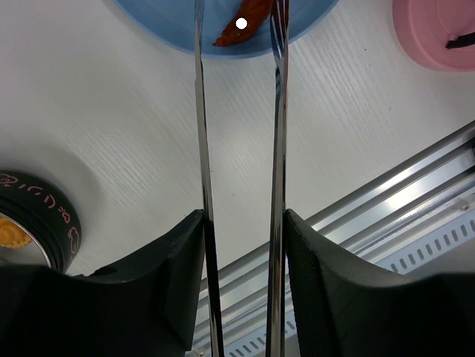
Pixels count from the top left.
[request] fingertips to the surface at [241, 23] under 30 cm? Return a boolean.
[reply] True
